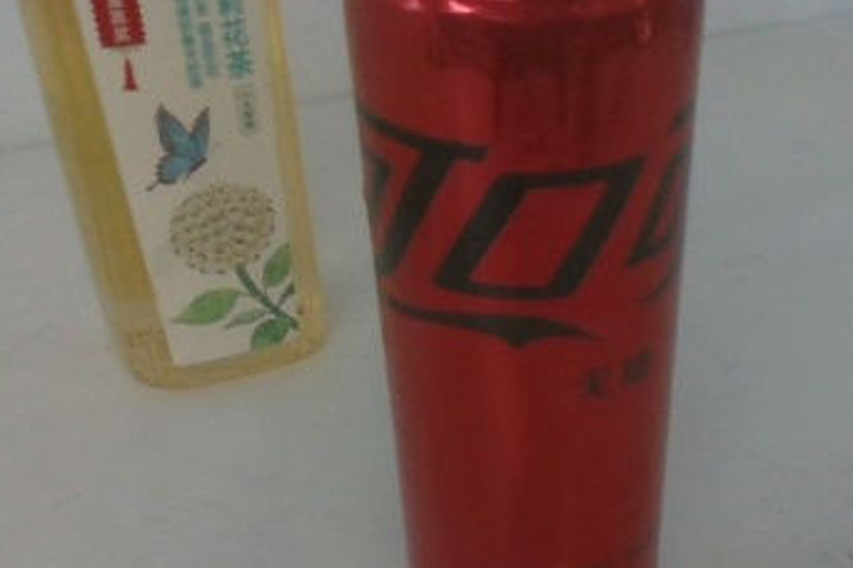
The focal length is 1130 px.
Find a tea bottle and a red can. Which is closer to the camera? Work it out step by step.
Tea bottle: at (185, 180), depth ≈ 29.3 cm
Red can: at (525, 322), depth ≈ 18.6 cm
Depths: 18.6 < 29.3
Answer: red can
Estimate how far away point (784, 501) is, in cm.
28.4
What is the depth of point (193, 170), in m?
0.293
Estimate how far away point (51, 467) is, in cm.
30.1
